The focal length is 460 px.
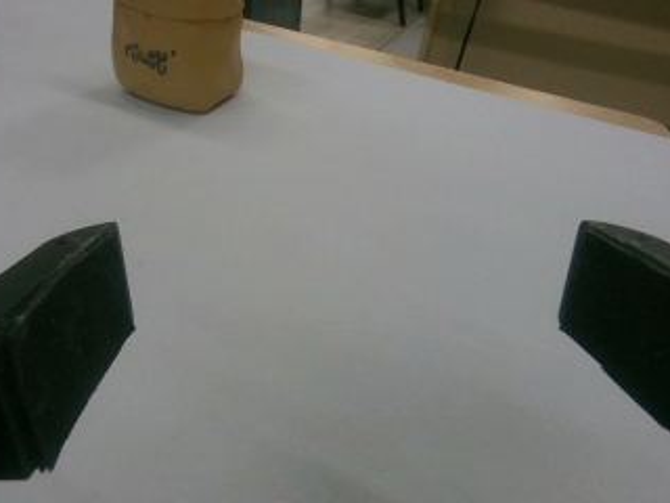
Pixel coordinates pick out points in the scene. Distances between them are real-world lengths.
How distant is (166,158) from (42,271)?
20.0cm

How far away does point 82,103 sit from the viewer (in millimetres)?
288

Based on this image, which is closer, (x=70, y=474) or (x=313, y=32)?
(x=70, y=474)

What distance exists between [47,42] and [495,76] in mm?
1438

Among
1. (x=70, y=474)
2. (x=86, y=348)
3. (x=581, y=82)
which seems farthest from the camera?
(x=581, y=82)

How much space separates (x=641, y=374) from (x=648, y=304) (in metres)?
0.012

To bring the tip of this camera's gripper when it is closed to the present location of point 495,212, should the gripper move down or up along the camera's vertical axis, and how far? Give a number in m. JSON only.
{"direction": "up", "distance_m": 0.028}

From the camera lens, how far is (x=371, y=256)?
0.214 m

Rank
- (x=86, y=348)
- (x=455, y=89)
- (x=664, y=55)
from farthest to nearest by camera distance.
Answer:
1. (x=664, y=55)
2. (x=455, y=89)
3. (x=86, y=348)

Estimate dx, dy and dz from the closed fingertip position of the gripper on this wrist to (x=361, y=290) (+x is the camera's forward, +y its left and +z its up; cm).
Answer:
(8.4, -0.8, -1.0)

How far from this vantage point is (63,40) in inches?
14.34

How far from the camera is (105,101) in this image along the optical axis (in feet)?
0.970

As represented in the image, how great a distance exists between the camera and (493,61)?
58.62 inches

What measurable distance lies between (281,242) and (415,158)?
0.121m

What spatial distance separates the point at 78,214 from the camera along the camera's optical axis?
0.208 meters

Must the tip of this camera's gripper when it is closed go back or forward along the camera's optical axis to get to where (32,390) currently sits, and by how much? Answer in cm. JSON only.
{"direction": "back", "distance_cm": 5.3}

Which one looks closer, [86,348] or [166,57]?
[86,348]

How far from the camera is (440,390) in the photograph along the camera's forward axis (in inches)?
6.46

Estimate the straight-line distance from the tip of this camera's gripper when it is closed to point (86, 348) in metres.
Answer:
0.060

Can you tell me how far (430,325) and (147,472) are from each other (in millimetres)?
114

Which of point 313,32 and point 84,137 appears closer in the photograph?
point 84,137

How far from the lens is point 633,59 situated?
1.348 m

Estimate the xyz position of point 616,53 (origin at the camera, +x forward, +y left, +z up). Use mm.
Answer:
(1353, -816, 576)

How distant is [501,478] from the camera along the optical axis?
0.143 m

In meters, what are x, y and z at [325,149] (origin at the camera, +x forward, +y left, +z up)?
(0.284, 0.006, 0.063)

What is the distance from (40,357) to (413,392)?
12.6 cm

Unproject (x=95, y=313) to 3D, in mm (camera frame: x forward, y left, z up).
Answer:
(77, 42, -11)
